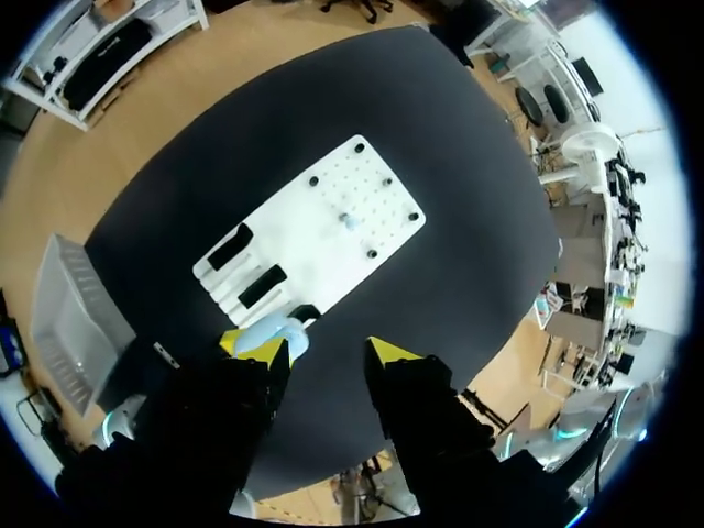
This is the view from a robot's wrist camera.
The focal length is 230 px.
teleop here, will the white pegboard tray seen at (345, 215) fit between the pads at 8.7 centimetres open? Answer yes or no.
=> no
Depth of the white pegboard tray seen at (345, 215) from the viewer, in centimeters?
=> 28.5 centimetres
